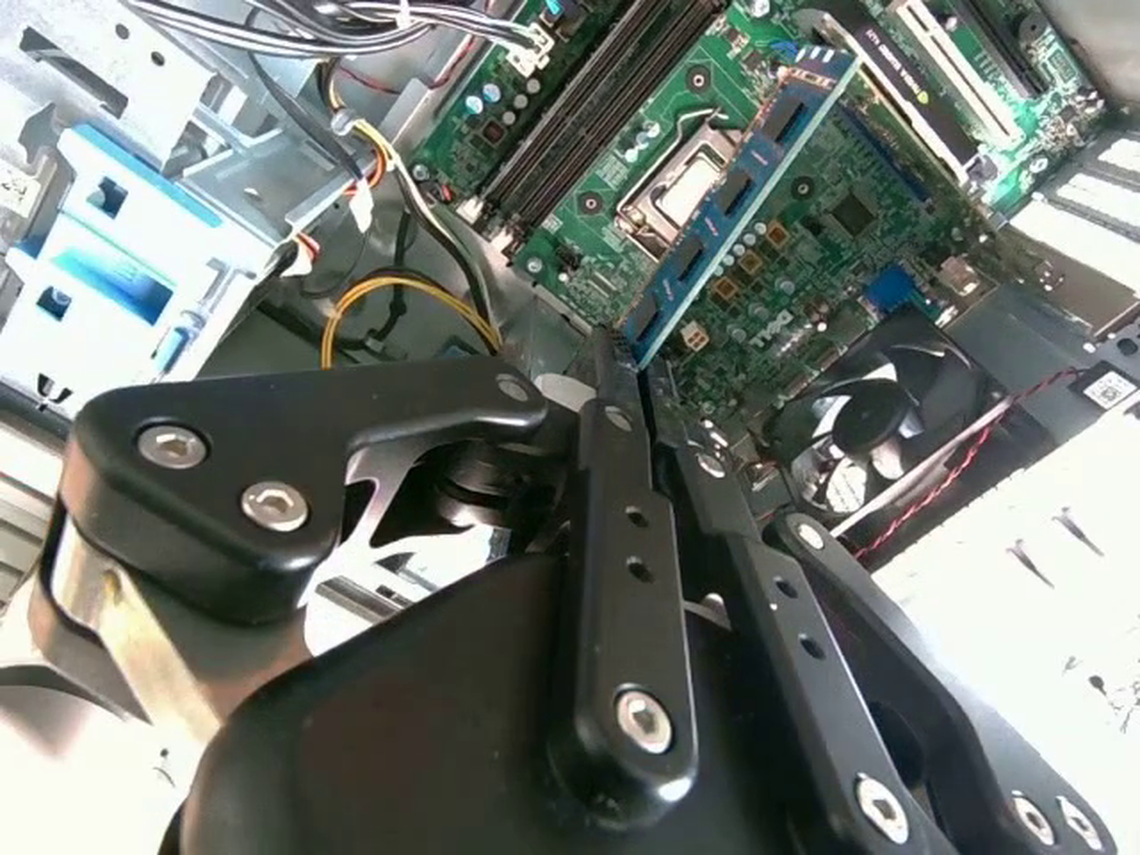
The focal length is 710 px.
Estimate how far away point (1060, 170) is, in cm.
34.4
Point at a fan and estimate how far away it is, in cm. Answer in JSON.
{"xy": [896, 401], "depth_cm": 29.9}
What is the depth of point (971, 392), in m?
0.269
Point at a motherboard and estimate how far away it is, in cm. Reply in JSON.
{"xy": [936, 107], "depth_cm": 26.6}
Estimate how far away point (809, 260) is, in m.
0.368
